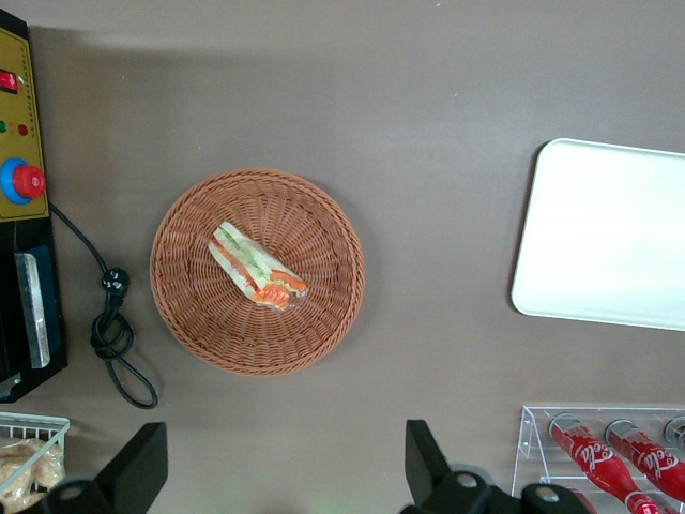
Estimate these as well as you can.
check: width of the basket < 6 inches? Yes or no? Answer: no
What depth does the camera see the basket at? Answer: 23.4 inches
